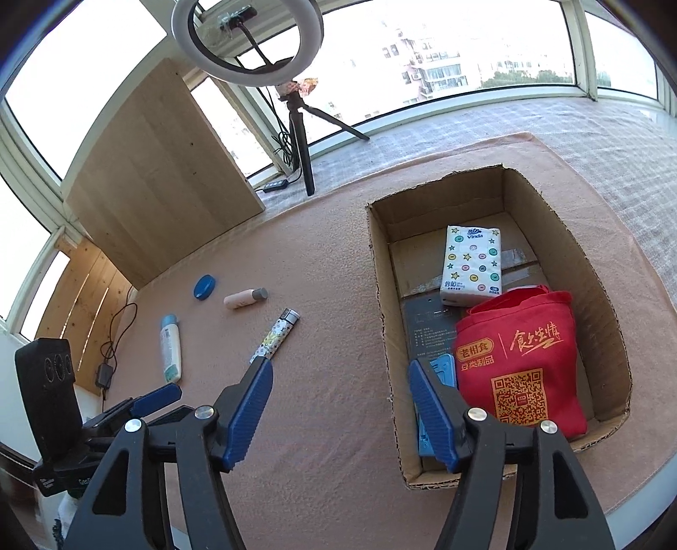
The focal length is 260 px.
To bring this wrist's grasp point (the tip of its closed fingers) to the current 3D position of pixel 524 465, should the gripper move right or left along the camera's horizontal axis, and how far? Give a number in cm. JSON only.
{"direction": "right", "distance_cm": 6.0}

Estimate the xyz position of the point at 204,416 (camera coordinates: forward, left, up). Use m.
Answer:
(0.068, 0.043, -0.039)

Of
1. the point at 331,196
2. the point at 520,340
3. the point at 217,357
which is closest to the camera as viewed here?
the point at 520,340

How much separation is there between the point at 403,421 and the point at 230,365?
0.813 ft

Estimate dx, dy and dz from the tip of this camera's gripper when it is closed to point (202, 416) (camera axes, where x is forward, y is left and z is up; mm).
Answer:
(-62, 45, -2)

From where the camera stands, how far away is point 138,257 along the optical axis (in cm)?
57.3

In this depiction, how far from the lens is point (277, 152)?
0.497 m

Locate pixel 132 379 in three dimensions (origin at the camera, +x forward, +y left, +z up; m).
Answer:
(0.425, 0.466, -0.193)

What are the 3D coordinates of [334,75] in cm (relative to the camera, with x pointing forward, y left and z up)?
(42.5, 1.4, 47.6)

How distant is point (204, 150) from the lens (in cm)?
40.0

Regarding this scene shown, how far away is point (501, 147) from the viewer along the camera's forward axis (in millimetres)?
318

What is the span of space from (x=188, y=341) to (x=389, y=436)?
0.359 meters

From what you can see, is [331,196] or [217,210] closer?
[331,196]

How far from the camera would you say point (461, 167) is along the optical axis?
0.331 meters

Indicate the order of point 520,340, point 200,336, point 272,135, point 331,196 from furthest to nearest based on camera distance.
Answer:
1. point 272,135
2. point 331,196
3. point 200,336
4. point 520,340

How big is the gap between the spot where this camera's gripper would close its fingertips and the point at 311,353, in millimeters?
153

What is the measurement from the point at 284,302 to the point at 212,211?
0.322 meters

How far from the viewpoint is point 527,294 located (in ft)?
0.542

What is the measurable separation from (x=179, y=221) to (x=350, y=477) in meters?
0.597

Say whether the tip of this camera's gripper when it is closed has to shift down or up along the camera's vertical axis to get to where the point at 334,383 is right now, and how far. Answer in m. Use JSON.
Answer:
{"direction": "down", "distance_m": 0.051}

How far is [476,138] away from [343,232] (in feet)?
1.003

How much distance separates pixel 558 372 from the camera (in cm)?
12.0

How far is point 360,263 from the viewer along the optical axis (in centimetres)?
31.4

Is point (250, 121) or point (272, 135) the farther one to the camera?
point (272, 135)

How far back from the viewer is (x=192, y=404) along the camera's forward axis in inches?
12.19

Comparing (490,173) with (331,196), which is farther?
(331,196)

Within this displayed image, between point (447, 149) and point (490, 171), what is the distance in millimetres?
192
